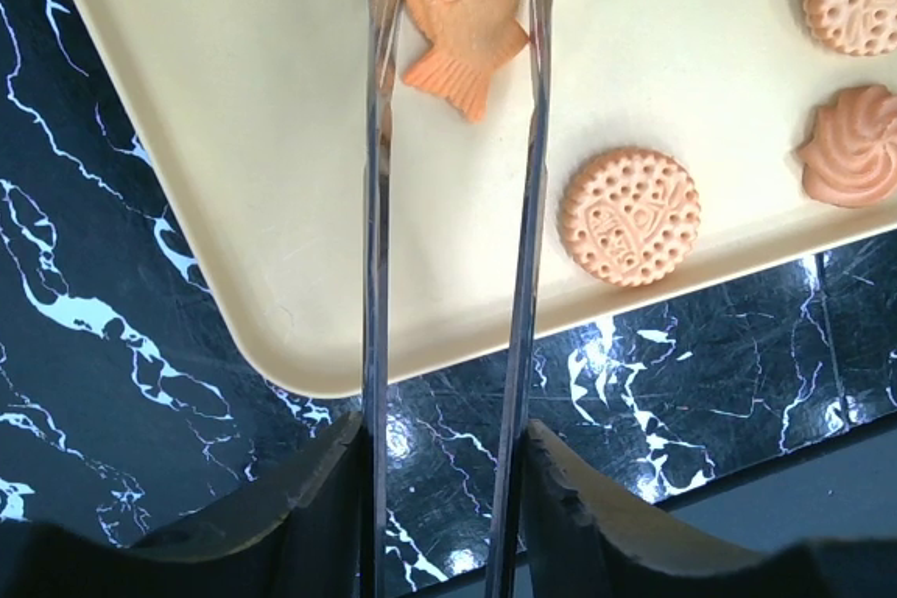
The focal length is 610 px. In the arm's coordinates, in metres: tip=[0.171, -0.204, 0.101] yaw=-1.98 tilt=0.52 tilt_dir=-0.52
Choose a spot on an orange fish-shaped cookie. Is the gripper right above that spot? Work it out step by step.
Orange fish-shaped cookie: pixel (458, 45)
Where the gripper would land: (431, 325)
Gap right in the image ≈ 0.008 m
Gap up in the image ≈ 0.096 m
Image right, in the arm's axes = (cos(yaw), sin(yaw)) = (cos(-1.98), sin(-1.98)) = (-0.398, -0.917)
Image up, in the arm's axes = (-sin(yaw), cos(yaw)) = (0.917, -0.398)
Move = gap right × image right + gap up × image up = 0.008 × (-0.398, -0.917) + 0.096 × (0.917, -0.398) = (0.085, -0.046) m
New position = tip + move = (0.171, -0.204) + (0.085, -0.046) = (0.256, -0.250) m
Distance to move = √(0.085² + (-0.046)²) = 0.097 m
Lined up (within 0.02 m)? 0.097 ≥ 0.02, so no
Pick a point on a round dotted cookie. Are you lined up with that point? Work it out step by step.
Round dotted cookie: pixel (628, 215)
Where the gripper would land: (431, 325)
Gap right in the image ≈ 0.067 m
Gap up in the image ≈ 0.043 m
Image right, in the arm's axes = (cos(yaw), sin(yaw)) = (cos(-1.98), sin(-1.98)) = (-0.398, -0.917)
Image up, in the arm's axes = (-sin(yaw), cos(yaw)) = (0.917, -0.398)
Move = gap right × image right + gap up × image up = 0.067 × (-0.398, -0.917) + 0.043 × (0.917, -0.398) = (0.013, -0.079) m
New position = tip + move = (0.171, -0.204) + (0.013, -0.079) = (0.184, -0.283) m
Distance to move = √(0.013² + (-0.079)²) = 0.080 m
Lined up (within 0.02 m)? 0.080 ≥ 0.02, so no
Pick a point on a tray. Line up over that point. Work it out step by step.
Tray: pixel (232, 162)
Where the gripper would land: (431, 325)
Gap right in the image ≈ -0.068 m
Gap up in the image ≈ 0.059 m
Image right, in the arm's axes = (cos(yaw), sin(yaw)) = (cos(-1.98), sin(-1.98)) = (-0.398, -0.917)
Image up, in the arm's axes = (-sin(yaw), cos(yaw)) = (0.917, -0.398)
Move = gap right × image right + gap up × image up = -0.068 × (-0.398, -0.917) + 0.059 × (0.917, -0.398) = (0.081, 0.039) m
New position = tip + move = (0.171, -0.204) + (0.081, 0.039) = (0.252, -0.165) m
Distance to move = √(0.081² + 0.039²) = 0.090 m
Lined up before the move (within 0.02 m)? 0.090 ≥ 0.02, so no
